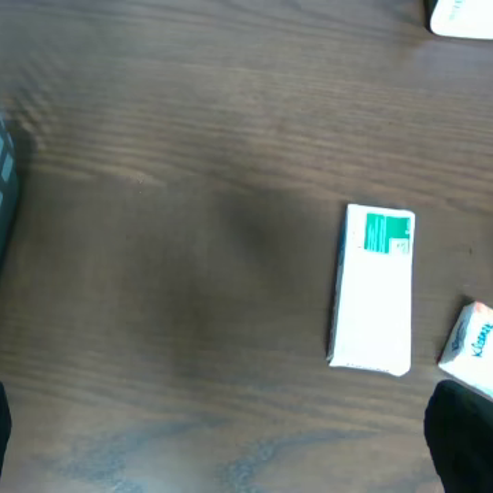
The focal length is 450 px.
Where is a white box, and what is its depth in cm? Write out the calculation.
Location: (370, 340)
Endpoints: (337, 286), (409, 293)
Span in pixels = √((409 − 337)² + (293 − 286)²) = 72 px
True span ≈ 5.1 cm
Depth = focal length × true span / span in pixels = 450 × 5.1 / 72 = 31.9 cm
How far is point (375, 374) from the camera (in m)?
0.32
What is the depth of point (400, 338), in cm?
30.2
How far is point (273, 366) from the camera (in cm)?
32.0
